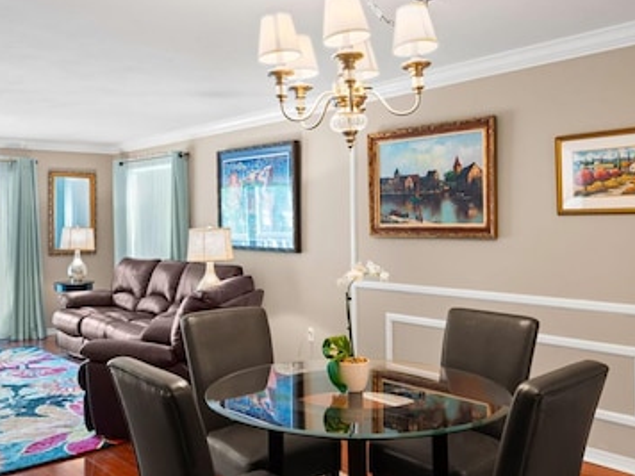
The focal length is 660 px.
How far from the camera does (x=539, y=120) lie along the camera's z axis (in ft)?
12.9

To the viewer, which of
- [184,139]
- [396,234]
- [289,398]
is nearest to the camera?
[289,398]

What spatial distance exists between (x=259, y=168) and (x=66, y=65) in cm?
227

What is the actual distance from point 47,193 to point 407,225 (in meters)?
5.03

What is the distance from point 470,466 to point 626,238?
176cm

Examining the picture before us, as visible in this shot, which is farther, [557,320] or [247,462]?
[557,320]

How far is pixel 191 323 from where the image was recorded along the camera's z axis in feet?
10.1

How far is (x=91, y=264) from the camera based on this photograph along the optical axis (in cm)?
825

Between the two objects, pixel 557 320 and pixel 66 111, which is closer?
pixel 557 320

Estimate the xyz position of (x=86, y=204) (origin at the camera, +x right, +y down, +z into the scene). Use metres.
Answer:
(-2.92, -0.43, 8.15)

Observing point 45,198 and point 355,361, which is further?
point 45,198

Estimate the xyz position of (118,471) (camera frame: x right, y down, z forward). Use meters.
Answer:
(-1.10, 1.29, 3.67)

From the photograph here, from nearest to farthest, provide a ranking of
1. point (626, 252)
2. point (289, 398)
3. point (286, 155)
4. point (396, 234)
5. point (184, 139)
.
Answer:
point (289, 398), point (626, 252), point (396, 234), point (286, 155), point (184, 139)

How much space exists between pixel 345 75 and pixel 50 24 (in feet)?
5.73

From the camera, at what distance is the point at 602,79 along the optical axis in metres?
3.65

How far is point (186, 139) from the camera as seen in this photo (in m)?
7.11

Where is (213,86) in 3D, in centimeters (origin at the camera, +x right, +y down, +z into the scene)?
(-78, -113, 479)

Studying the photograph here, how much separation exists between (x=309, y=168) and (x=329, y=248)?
712mm

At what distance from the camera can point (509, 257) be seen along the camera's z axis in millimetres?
4134

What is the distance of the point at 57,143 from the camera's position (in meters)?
7.81

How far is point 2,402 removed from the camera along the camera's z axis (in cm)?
495

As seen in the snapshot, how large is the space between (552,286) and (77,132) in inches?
210

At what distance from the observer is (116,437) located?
13.5ft
